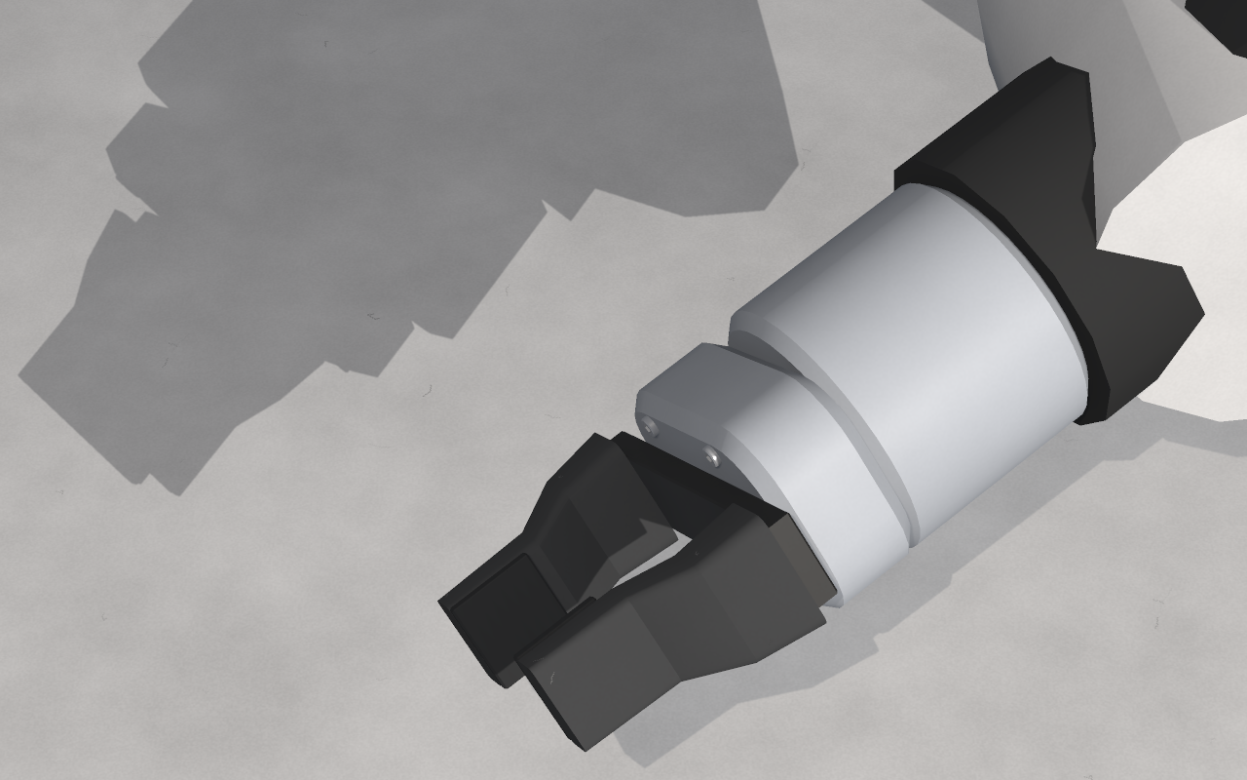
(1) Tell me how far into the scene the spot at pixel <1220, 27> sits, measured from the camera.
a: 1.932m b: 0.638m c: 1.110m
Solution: b
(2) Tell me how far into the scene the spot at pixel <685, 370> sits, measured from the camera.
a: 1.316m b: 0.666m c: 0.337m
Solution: b
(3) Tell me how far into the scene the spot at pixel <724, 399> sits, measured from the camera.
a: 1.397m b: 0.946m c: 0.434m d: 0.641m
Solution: d
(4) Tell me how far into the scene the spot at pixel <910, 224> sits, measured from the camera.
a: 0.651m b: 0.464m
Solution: a
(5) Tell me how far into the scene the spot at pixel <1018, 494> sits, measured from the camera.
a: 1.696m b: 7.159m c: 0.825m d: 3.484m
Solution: c
